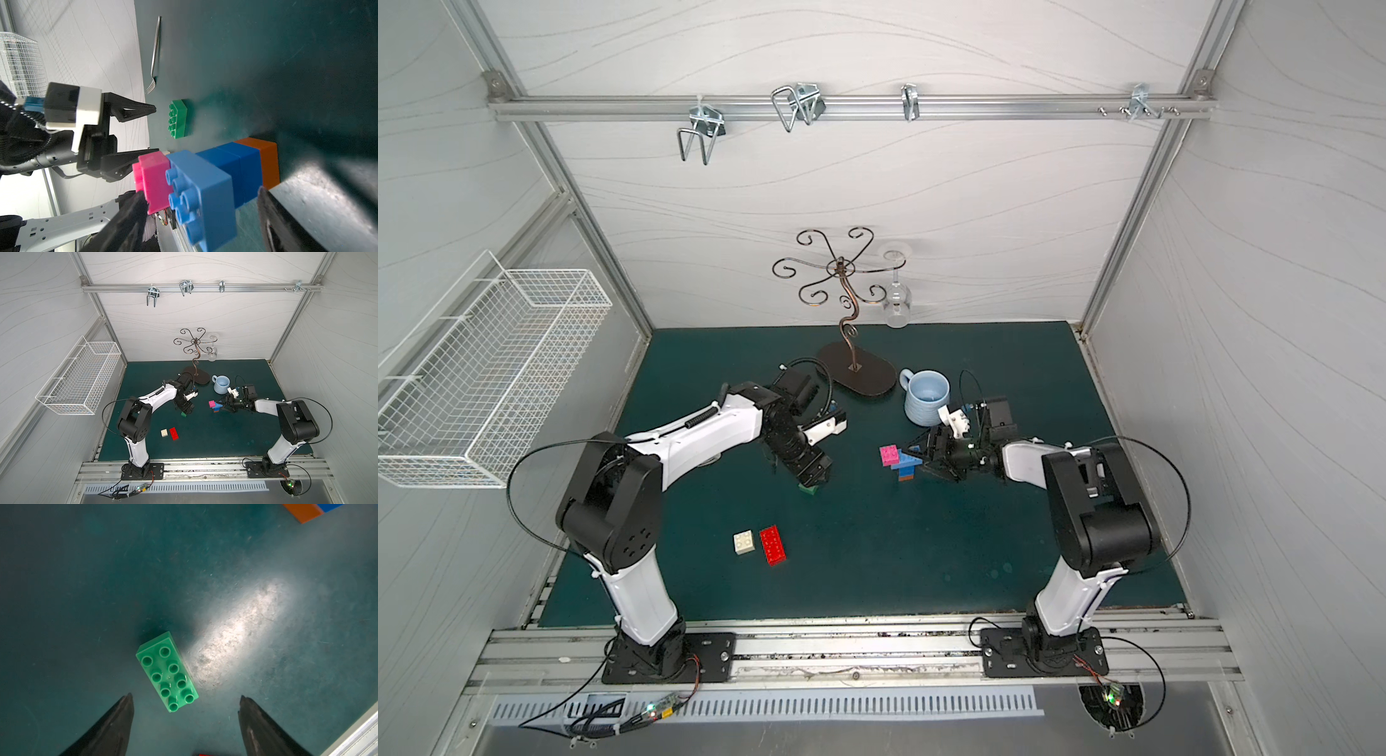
how far sideways is the part-built spoon seen at 244,167 from the tool tip
right: 1.3 in
How much farther forward along the tool axis is the part-built spoon seen at 244,167 than the fingertips?
0.7 in
